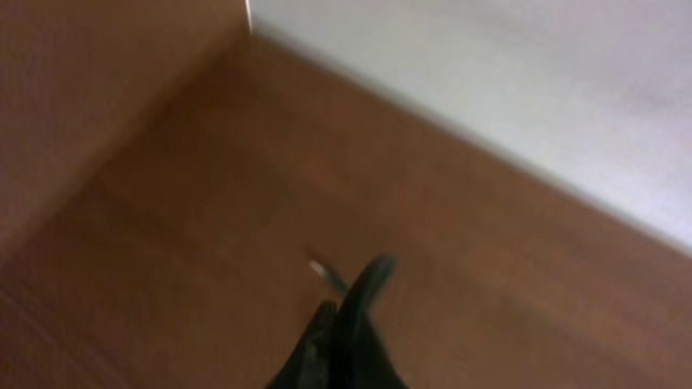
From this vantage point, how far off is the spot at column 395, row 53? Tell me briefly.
About 39.4 centimeters.
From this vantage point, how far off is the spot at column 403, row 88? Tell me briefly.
About 42.4 centimeters.
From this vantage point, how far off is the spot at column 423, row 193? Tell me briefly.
About 40.1 centimeters.
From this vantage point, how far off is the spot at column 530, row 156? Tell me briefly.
About 40.4 centimeters.
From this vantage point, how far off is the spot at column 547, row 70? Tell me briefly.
About 32.0 centimeters.
